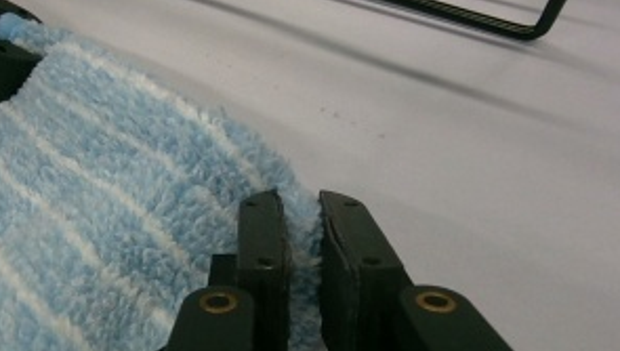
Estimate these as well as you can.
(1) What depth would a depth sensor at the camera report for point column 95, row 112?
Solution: 11.2 cm
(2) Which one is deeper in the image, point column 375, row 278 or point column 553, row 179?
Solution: point column 553, row 179
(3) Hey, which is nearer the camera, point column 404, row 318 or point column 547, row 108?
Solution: point column 404, row 318
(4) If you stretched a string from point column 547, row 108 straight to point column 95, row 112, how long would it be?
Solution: 12.4 cm
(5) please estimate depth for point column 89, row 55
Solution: 12.4 cm
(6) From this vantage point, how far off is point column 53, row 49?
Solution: 12.9 cm
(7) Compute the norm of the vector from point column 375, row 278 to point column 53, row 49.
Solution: 11.7 cm
